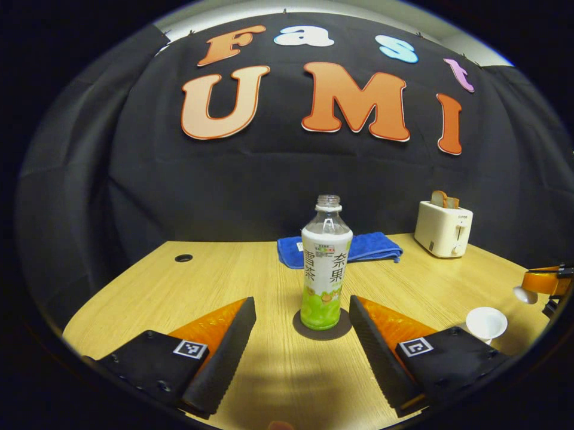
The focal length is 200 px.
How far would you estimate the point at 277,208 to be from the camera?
272 millimetres

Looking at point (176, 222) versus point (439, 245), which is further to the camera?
point (176, 222)

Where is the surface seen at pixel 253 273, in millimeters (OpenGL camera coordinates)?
(-35, -70, -190)

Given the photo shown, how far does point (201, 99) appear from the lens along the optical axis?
22.1 cm

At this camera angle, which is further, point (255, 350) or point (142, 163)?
point (142, 163)

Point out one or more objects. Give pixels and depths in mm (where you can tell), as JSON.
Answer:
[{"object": "folded blue towel", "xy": [371, 246], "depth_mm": 230}, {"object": "white teacup", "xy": [487, 323]}, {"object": "dark round coaster", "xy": [343, 330], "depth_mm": 103}, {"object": "uncapped water bottle", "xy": [327, 263]}, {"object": "lid", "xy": [525, 293]}]

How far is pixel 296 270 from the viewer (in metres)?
0.20

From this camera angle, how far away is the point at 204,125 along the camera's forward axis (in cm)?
23.4

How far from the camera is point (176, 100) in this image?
0.22 metres

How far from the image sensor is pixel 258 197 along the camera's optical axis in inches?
10.50

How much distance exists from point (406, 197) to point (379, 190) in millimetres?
54

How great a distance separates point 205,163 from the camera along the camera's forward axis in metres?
0.25

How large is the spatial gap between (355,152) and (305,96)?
118 millimetres

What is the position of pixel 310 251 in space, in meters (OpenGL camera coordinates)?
(0.012, -0.021, -0.092)

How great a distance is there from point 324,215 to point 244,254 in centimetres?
17.6

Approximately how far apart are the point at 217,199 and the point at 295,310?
206 mm

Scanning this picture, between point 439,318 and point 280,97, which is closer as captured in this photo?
point 439,318

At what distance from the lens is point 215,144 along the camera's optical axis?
244 millimetres
